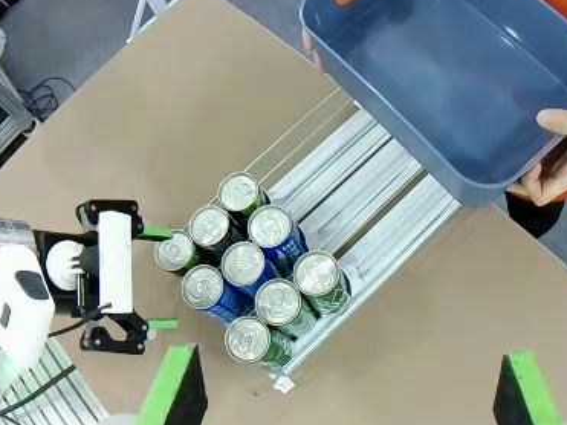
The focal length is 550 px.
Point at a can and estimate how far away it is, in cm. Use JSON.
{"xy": [283, 309], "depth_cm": 58.9}
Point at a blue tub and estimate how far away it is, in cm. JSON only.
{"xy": [439, 42], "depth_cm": 60.9}
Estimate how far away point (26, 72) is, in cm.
211.5
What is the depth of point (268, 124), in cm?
83.8
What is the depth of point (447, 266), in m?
0.726
